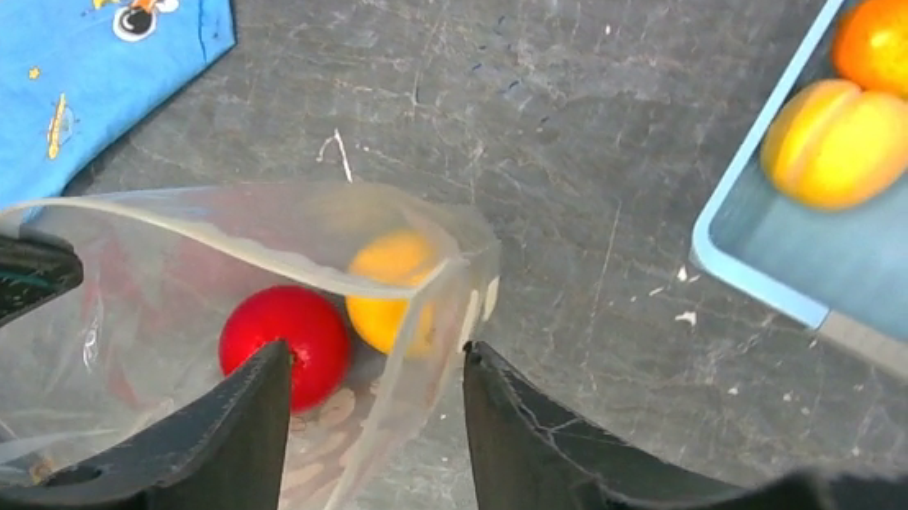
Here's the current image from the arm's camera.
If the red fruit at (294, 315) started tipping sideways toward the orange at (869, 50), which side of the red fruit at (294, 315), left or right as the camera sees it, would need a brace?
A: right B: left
A
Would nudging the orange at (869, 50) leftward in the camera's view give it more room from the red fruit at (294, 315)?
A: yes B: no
B
